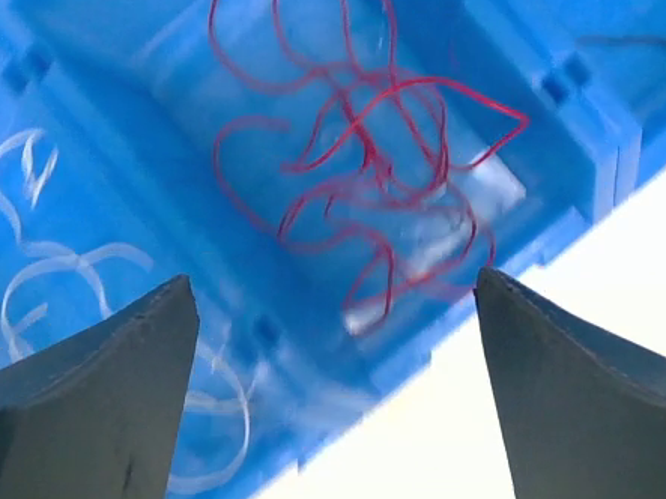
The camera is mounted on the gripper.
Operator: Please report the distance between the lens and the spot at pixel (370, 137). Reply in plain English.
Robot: Roughly 32.2 centimetres from the viewpoint.
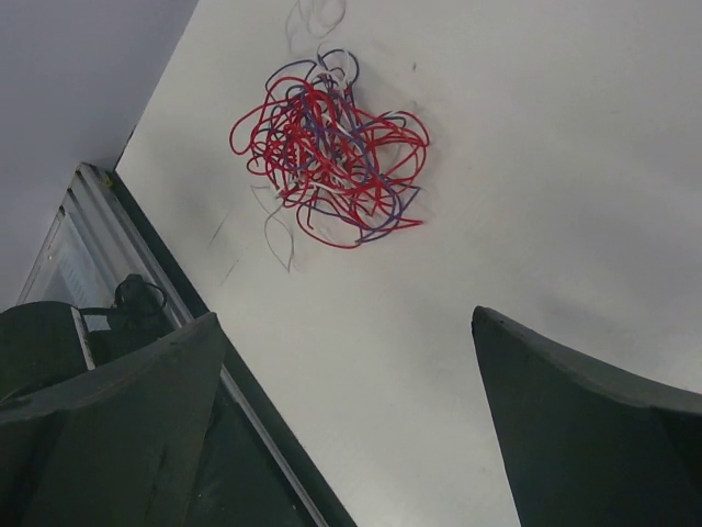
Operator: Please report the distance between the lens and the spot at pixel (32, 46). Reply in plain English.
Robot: Roughly 45.6 centimetres from the viewpoint.
